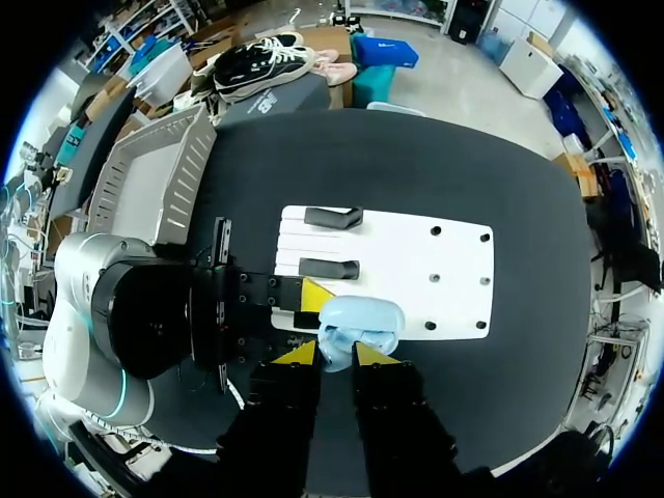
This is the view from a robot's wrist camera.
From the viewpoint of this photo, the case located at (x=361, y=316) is 111 millimetres away.
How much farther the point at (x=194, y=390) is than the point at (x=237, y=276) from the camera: 133 millimetres.
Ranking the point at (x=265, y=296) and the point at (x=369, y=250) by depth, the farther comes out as the point at (x=369, y=250).
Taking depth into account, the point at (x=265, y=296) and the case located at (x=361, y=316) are 63 millimetres apart.
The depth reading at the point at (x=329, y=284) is 264 millimetres.
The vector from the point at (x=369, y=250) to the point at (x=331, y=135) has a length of 190 millimetres.
